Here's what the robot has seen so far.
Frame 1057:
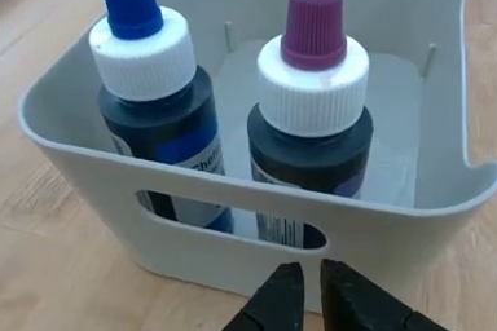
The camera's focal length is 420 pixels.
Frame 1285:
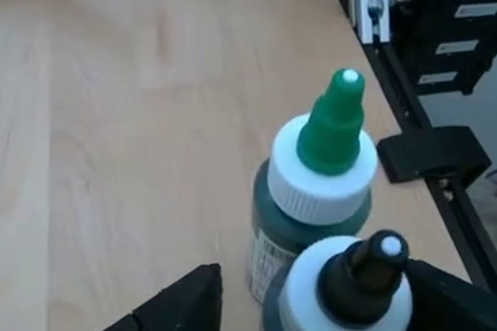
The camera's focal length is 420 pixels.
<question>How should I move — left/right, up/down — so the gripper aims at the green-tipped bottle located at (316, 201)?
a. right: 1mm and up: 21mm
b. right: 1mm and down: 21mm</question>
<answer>a. right: 1mm and up: 21mm</answer>
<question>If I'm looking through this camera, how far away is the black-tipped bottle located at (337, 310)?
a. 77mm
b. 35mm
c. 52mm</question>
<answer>a. 77mm</answer>
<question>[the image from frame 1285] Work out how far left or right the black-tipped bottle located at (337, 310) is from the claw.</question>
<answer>Right: 3mm</answer>
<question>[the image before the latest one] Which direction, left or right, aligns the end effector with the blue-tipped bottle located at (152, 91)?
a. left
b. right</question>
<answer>a. left</answer>
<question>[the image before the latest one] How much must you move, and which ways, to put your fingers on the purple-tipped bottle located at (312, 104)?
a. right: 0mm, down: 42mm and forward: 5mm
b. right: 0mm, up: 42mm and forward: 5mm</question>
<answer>b. right: 0mm, up: 42mm and forward: 5mm</answer>
